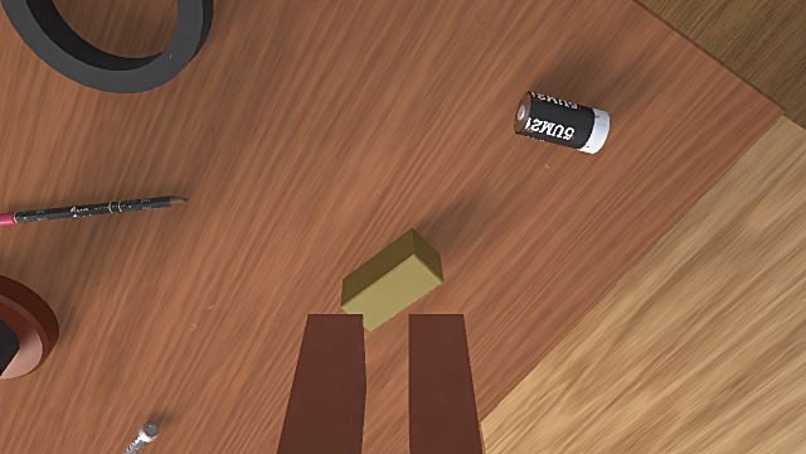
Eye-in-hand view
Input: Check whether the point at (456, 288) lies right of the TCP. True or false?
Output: true
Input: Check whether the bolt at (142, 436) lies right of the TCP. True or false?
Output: false
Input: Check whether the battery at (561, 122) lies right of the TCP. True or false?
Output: true
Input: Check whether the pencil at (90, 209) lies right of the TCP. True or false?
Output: false
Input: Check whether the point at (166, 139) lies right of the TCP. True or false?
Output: false
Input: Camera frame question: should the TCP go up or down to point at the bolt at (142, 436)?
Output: down
